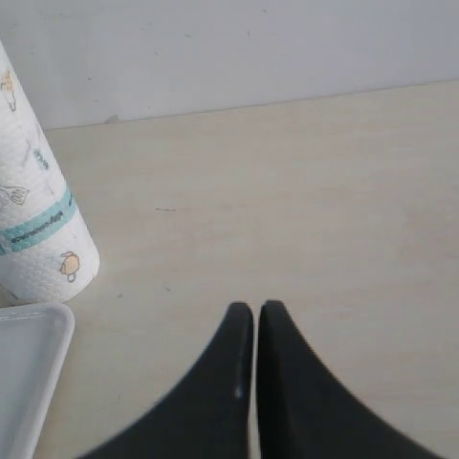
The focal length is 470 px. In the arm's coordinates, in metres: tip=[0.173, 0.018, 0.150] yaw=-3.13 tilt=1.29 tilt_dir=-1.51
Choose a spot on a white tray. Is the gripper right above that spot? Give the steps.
White tray: at (10, 349)
Where the gripper would land: below the image
Error right in the image ≈ -0.216 m
Error up in the image ≈ 0.151 m
Image right, in the arm's axes = (cos(yaw), sin(yaw)) = (cos(-3.13), sin(-3.13)) = (-1.000, -0.012)
Image up, in the arm's axes = (-sin(yaw), cos(yaw)) = (0.012, -1.000)
Move = error right × image right + error up × image up = -0.216 × (-1.000, -0.012) + 0.151 × (0.012, -1.000) = (0.218, -0.148) m
Target = tip + move = (0.173, 0.018) + (0.218, -0.148) = (0.391, -0.130) m
Length of the move = √(0.218² + (-0.148)²) = 0.263 m
Lined up (within 0.02 m)? 0.263 ≥ 0.02, so no
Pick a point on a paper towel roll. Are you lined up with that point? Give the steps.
Paper towel roll: at (17, 212)
Where the gripper would land: below the image
Error right in the image ≈ -0.186 m
Error up in the image ≈ 0.196 m
Image right, in the arm's axes = (cos(yaw), sin(yaw)) = (cos(-3.13), sin(-3.13)) = (-1.000, -0.012)
Image up, in the arm's axes = (-sin(yaw), cos(yaw)) = (0.012, -1.000)
Move = error right × image right + error up × image up = -0.186 × (-1.000, -0.012) + 0.196 × (0.012, -1.000) = (0.188, -0.194) m
Target = tip + move = (0.173, 0.018) + (0.188, -0.194) = (0.361, -0.176) m
Length of the move = √(0.188² + (-0.194)²) = 0.270 m
Lined up (within 0.02 m)? 0.270 ≥ 0.02, so no
